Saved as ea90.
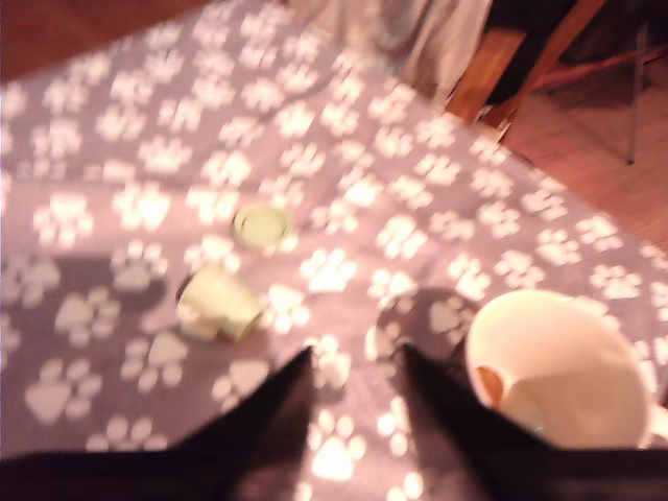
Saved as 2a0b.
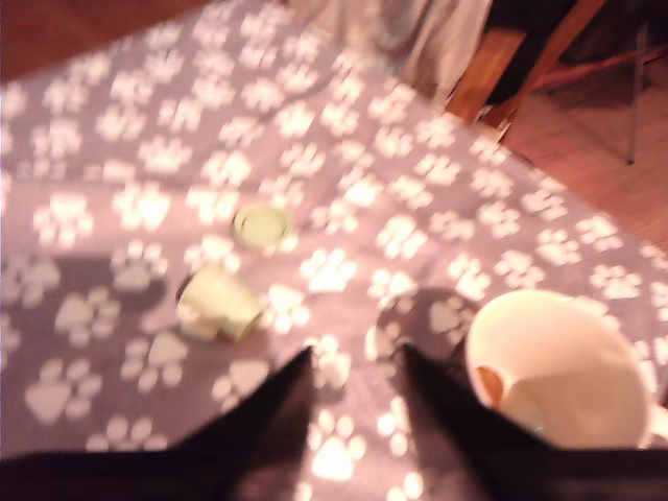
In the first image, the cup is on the left.
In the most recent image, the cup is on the left.
